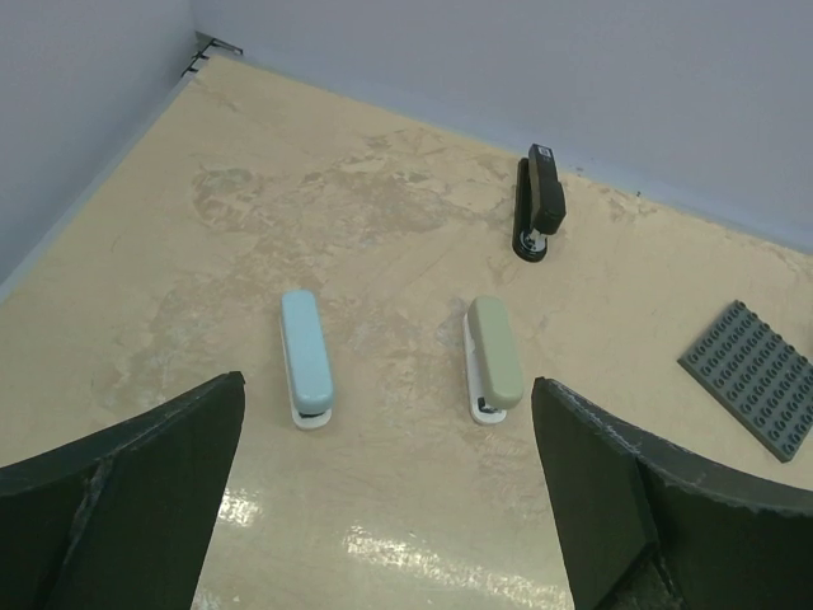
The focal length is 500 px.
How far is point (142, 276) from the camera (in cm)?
41.0
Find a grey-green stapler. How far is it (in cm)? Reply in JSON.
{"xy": [494, 356], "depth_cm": 39.1}
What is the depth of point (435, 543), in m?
0.352
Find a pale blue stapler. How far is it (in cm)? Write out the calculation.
Position in the image: (306, 359)
Edge pixels: (298, 290), (316, 427)
Apparent size = √((316 − 298)² + (427 − 290)²) = 138 px
True size ≈ 10.6 cm
Distance from the camera = focal length × true size ÷ apparent size = 500 × 10.6 ÷ 138 = 38.4 cm
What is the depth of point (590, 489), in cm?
10.3
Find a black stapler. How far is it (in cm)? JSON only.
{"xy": [539, 203], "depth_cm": 48.2}
